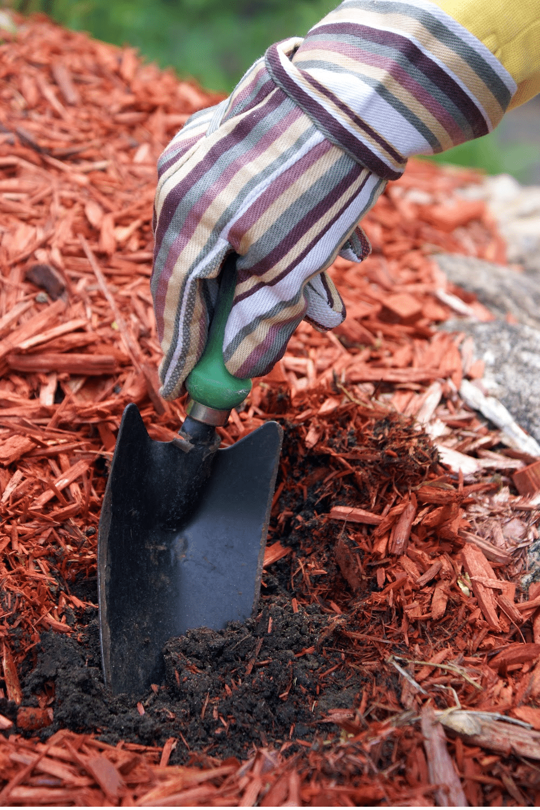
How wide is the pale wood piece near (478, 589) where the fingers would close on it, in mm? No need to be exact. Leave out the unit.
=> 13
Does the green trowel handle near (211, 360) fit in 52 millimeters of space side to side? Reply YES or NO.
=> YES
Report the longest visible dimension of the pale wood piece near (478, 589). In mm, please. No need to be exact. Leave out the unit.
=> 45
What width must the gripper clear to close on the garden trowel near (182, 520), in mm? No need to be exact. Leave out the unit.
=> 83
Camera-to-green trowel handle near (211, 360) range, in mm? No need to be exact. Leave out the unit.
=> 414
